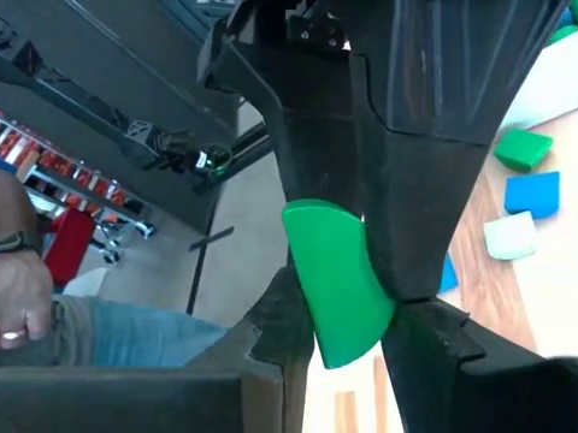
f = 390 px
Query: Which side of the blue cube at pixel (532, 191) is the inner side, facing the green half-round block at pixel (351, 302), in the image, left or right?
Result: left
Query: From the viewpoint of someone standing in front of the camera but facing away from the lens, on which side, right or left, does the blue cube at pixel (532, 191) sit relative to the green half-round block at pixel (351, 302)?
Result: right
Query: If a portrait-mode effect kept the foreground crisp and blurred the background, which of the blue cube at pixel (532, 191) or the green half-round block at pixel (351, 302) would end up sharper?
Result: the green half-round block
